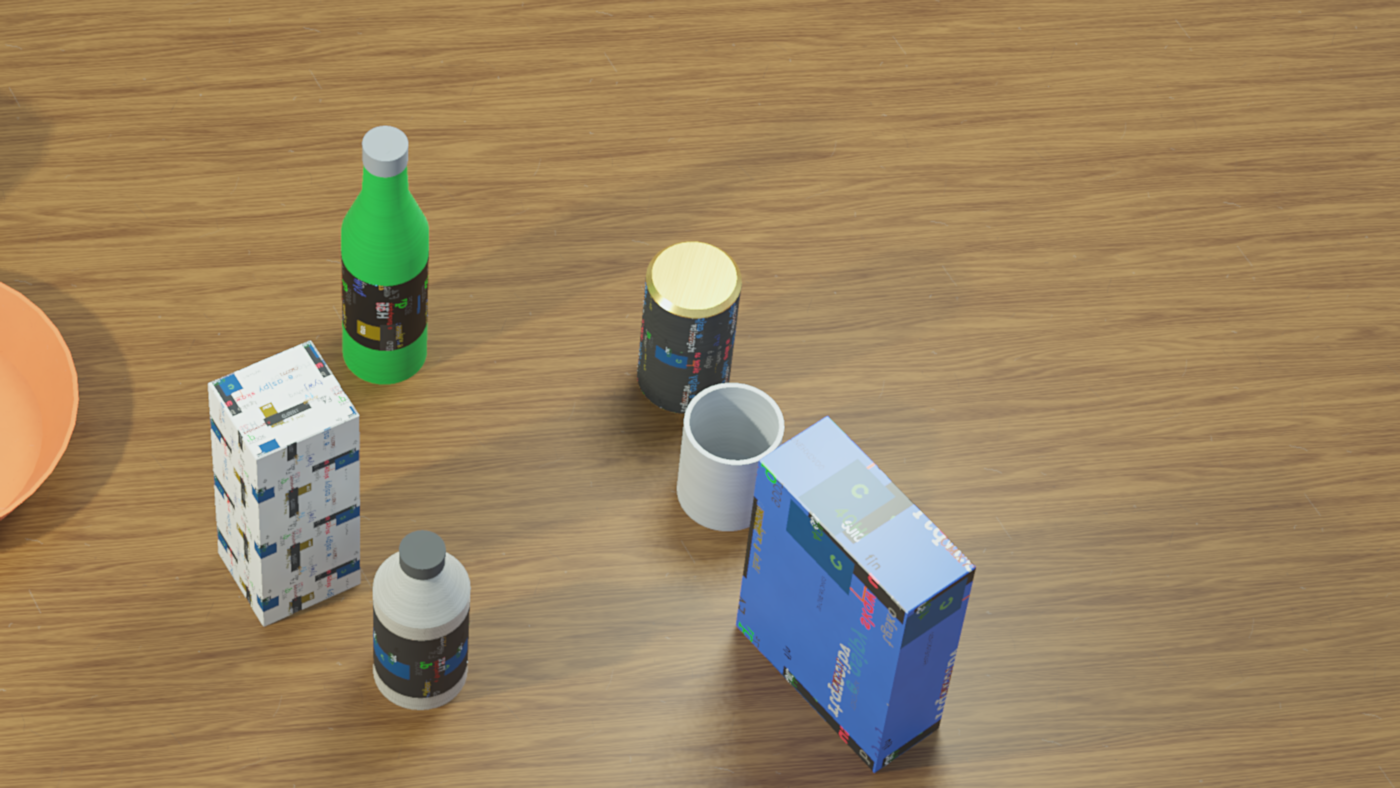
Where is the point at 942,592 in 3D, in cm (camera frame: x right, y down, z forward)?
(15.2, 12.4, 239.9)

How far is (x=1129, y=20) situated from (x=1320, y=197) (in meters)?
0.214

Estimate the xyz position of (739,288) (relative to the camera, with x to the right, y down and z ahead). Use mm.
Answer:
(27, -72, 2624)

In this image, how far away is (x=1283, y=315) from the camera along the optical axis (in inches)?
109.99

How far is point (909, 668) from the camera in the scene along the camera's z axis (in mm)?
2452

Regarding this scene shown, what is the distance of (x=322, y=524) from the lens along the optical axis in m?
2.519

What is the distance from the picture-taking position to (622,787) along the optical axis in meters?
2.525

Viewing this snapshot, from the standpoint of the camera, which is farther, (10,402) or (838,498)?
(10,402)

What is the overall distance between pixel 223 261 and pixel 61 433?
0.680 feet

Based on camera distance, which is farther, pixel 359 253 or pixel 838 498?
pixel 359 253

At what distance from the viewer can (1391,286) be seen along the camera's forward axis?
281.6 cm

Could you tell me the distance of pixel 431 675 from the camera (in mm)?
2515

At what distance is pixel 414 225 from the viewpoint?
8.489 ft

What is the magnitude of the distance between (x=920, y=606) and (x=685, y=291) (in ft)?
1.107

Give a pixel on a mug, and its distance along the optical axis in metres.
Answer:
[725, 453], 2.683 metres

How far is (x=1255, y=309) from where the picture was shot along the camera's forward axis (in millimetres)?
2795

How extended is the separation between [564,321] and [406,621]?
1.167ft
